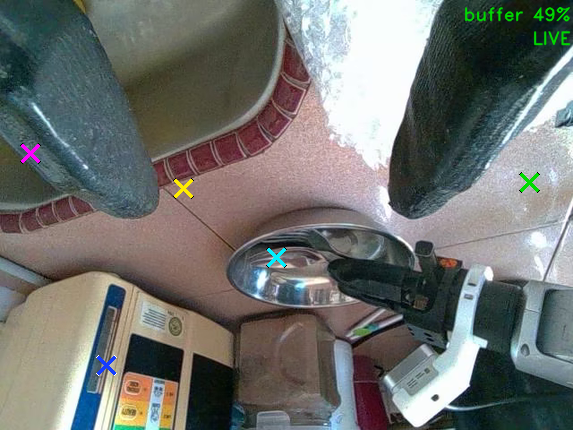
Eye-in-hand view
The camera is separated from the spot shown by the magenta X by 6 cm.
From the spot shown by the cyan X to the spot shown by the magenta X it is 28 cm.
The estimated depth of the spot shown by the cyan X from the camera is 34 cm.
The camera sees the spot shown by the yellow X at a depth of 26 cm.
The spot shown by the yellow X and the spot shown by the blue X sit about 16 cm from each other.
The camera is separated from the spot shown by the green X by 27 cm.
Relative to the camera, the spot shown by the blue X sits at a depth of 29 cm.
